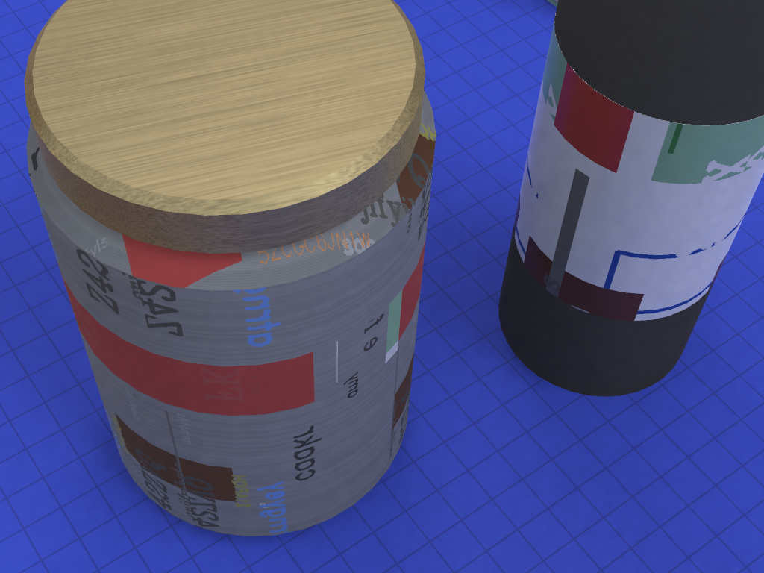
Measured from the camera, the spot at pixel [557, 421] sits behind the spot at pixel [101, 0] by 0.10 meters.
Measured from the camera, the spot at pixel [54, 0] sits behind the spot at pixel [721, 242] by 0.15 meters.
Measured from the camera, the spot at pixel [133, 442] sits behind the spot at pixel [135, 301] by 0.06 meters.
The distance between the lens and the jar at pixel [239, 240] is 0.21 meters.
